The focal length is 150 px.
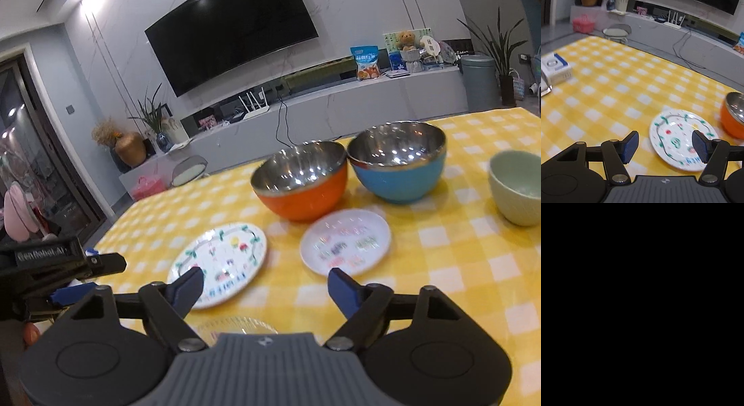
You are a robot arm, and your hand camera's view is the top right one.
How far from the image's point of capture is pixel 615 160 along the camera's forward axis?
0.254 feet

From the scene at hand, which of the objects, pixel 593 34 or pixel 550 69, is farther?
pixel 593 34

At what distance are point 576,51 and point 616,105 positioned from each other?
1.001ft

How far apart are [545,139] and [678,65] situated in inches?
18.60

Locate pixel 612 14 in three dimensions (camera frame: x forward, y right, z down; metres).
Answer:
(1.652, -0.408, -1.056)

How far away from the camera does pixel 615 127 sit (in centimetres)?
28.3

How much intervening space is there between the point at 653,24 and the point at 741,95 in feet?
4.801

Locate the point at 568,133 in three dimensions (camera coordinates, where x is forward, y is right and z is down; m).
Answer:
(0.249, -0.135, 0.057)

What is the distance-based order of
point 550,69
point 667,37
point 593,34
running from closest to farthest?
point 550,69
point 667,37
point 593,34

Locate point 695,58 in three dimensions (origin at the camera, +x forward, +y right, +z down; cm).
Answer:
(153.8, 56.3, -47.0)

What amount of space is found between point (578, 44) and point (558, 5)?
2039mm

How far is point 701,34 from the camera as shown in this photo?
1.542 metres

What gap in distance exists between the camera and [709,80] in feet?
1.631

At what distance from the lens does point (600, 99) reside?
332 millimetres

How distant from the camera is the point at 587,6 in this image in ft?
5.888

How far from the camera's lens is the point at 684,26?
160.1cm

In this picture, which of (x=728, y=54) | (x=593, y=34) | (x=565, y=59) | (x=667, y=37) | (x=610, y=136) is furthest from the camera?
(x=593, y=34)

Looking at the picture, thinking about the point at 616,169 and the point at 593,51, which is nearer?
the point at 616,169

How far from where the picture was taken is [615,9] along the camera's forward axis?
1729 mm

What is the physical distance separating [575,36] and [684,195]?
6.454 feet

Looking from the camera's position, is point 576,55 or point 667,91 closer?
point 667,91

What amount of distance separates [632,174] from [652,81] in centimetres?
26.9

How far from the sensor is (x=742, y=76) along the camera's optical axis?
4.576 ft
